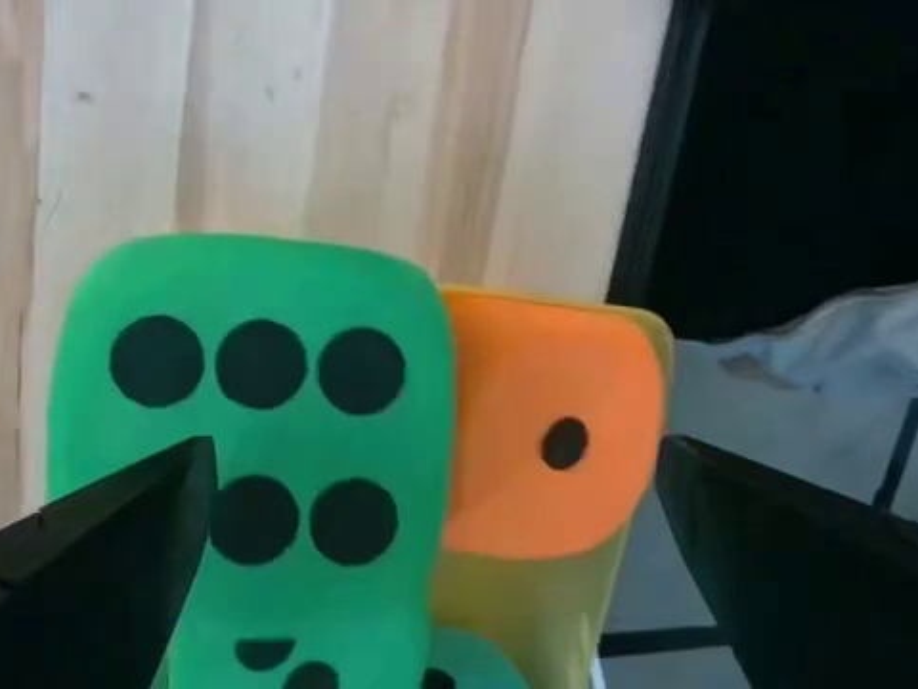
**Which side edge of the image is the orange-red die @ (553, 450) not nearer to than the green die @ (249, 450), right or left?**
left

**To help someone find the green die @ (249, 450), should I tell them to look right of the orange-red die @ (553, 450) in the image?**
no

